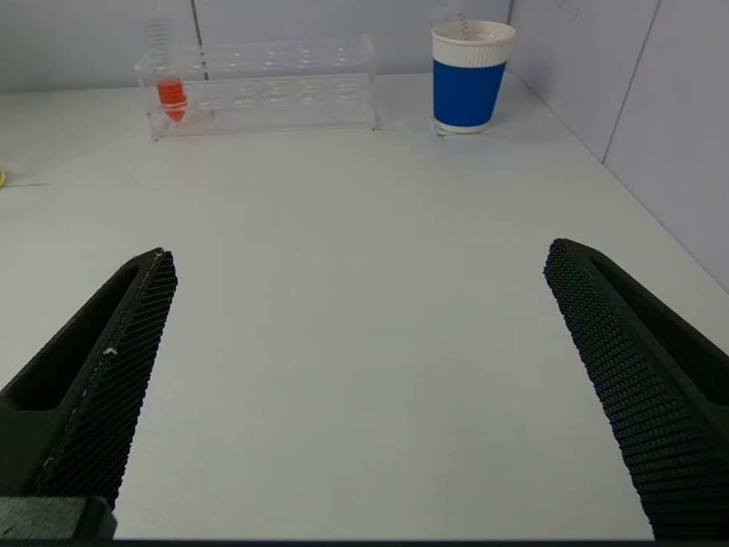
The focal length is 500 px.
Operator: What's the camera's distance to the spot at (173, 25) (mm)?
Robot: 611
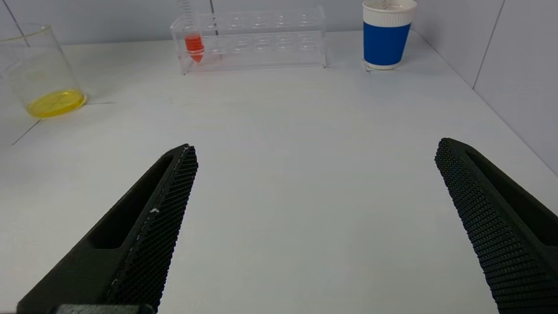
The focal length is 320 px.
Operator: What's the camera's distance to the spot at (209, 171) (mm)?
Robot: 336
